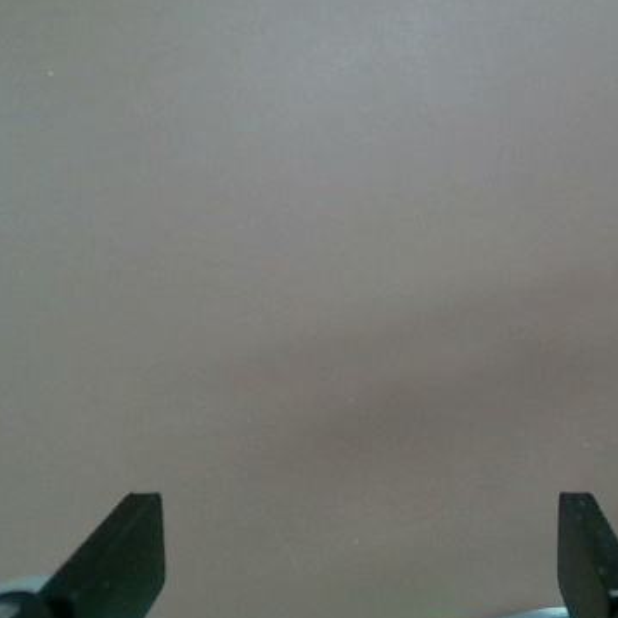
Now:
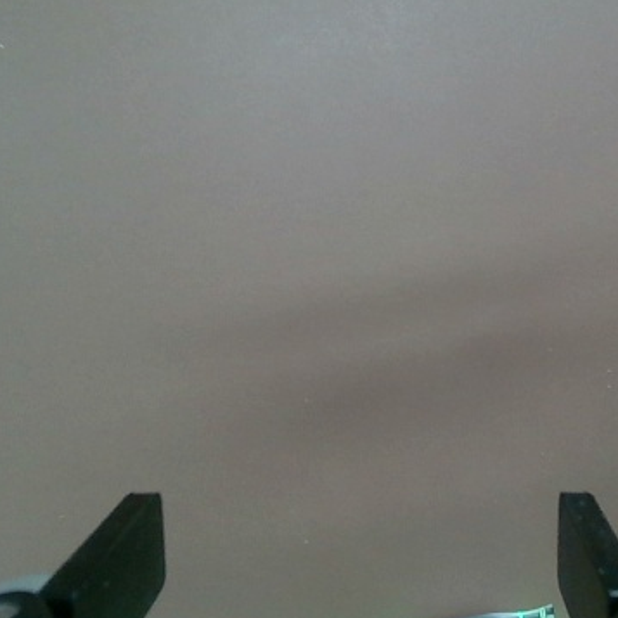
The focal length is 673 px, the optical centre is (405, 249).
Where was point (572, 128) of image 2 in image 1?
[598, 122]
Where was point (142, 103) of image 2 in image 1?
[182, 119]
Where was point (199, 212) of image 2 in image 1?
[240, 221]
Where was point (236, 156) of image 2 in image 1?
[273, 166]
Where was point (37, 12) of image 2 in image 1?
[81, 39]
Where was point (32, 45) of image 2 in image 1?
[77, 70]
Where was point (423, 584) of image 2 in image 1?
[472, 581]
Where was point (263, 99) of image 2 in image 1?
[297, 109]
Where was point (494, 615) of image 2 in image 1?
[546, 610]
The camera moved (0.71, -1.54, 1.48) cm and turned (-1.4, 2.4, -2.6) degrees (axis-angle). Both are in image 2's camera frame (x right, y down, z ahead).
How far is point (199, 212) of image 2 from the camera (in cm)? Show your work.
In image 1: (240, 221)
Lens distortion: small
With the camera's turn undone = (240, 221) rotated by (1.4, -2.4, 2.6) degrees = (211, 196)
Disparity in y = 196 - 212 = -16 px
Pixels from centre = 196 - 249 = -53 px
Depth = (focal length * move down - pixels from centre * move ahead) / disparity = (673 * (-1.54) - (-53) * 1.48) / (-16) = (-1036.42 - (-78.44)) / (-16) = -957.98 / (-16) = 59.9 cm
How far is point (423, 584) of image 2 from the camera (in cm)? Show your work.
In image 1: (472, 581)
Lens distortion: small
With the camera's turn undone = (472, 581) rotated by (1.4, -2.4, 2.6) degrees = (429, 562)
Disparity in y = 562 - 584 = -22 px
Pixels from centre = 562 - 249 = 313 px
Depth = (focal length * move down - pixels from centre * move ahead) / disparity = (673 * (-1.54) - 313 * 1.48) / (-22) = (-1036.42 - 463.24) / (-22) = -1499.66 / (-22) = 68.2 cm
